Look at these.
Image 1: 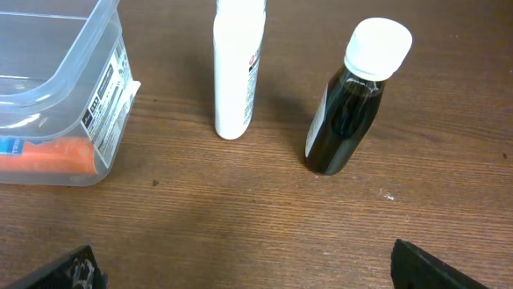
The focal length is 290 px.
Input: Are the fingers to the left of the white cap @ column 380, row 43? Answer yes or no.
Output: yes
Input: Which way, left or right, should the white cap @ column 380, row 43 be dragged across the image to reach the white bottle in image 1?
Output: left
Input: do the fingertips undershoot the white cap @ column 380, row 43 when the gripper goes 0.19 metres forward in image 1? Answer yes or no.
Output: no
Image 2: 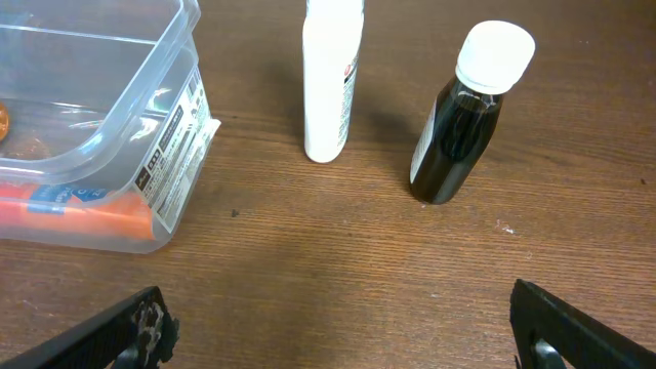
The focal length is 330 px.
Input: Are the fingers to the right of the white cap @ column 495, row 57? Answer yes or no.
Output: no
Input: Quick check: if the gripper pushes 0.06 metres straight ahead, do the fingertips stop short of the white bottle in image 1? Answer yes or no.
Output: yes
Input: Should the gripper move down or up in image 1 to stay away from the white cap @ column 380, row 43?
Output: down
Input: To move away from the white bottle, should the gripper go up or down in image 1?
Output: down
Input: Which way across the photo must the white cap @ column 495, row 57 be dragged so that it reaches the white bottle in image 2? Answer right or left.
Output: left
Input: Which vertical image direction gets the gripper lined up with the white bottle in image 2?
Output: up
